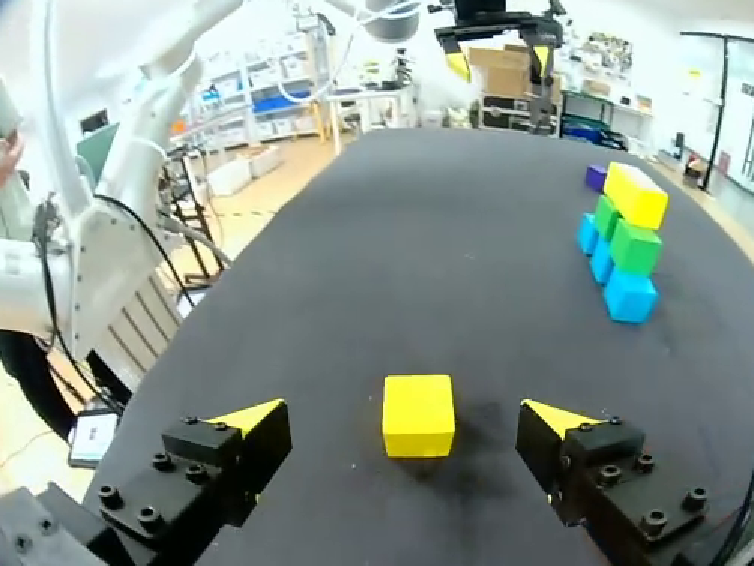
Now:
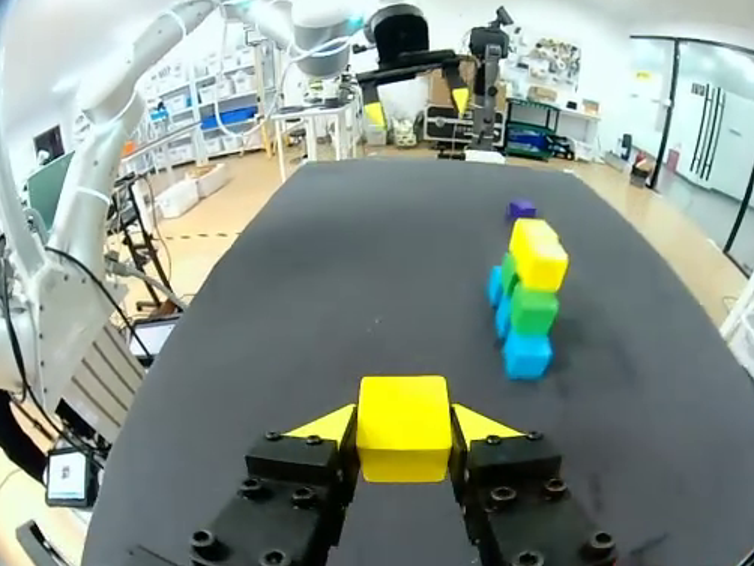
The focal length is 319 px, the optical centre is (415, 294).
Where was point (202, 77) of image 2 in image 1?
[252, 62]
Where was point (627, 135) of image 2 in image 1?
[679, 134]
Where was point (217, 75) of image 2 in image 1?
[268, 60]
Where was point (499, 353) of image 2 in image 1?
[600, 296]
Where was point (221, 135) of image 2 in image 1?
[273, 119]
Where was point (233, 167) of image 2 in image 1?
[286, 150]
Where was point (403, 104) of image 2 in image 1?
[457, 93]
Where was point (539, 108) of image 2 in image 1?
[594, 102]
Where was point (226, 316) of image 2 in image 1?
[292, 249]
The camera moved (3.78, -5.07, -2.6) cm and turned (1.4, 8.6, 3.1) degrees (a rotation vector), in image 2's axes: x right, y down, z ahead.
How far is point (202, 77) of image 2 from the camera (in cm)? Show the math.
In image 1: (252, 62)
Lens distortion: too large to triangulate
Estimated depth ≈ 285.0 cm
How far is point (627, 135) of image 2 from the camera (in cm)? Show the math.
In image 1: (679, 134)
Lens distortion: too large to triangulate
Estimated depth ≈ 364.1 cm
